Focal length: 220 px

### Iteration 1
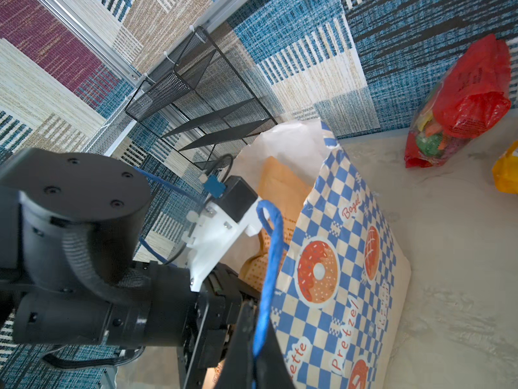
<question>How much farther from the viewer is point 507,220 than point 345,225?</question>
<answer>About 112 millimeters.</answer>

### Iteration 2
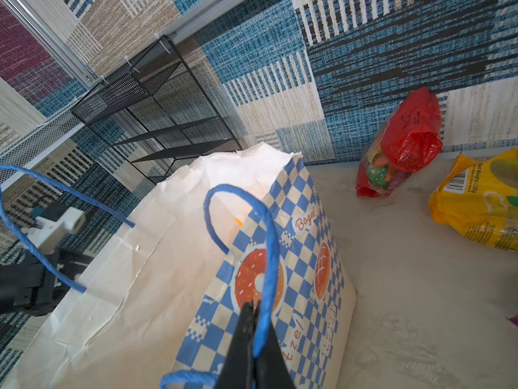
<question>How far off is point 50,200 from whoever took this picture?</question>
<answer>About 588 millimeters.</answer>

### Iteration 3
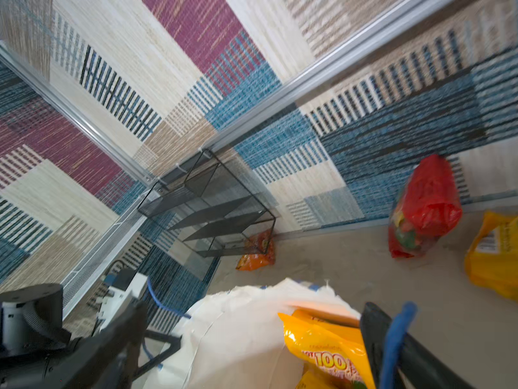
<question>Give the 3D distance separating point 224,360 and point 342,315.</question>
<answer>About 216 millimeters.</answer>
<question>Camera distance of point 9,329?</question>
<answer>About 250 millimeters.</answer>
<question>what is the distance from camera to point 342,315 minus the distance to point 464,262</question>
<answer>About -115 millimeters.</answer>
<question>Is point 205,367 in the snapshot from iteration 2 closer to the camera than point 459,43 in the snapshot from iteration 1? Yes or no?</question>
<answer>Yes.</answer>
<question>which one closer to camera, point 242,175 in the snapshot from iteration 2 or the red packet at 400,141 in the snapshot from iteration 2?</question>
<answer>Point 242,175 in the snapshot from iteration 2.</answer>
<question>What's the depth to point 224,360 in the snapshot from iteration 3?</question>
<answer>About 347 millimeters.</answer>
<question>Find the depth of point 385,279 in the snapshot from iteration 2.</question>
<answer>About 344 millimeters.</answer>
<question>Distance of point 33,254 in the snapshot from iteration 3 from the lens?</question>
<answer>About 583 millimeters.</answer>
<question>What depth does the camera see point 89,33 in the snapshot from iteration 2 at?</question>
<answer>About 537 millimeters.</answer>
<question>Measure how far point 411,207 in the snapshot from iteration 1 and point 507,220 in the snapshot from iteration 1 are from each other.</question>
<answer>About 111 millimeters.</answer>
